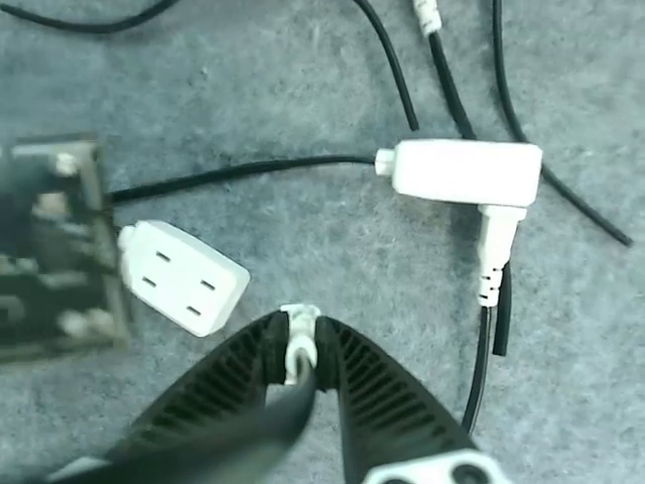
How wide is the white plug at (x=179, y=276), for grasping purposes?

3.2 cm

I'd like the real length of the white plug at (x=179, y=276), please.

5.5 cm

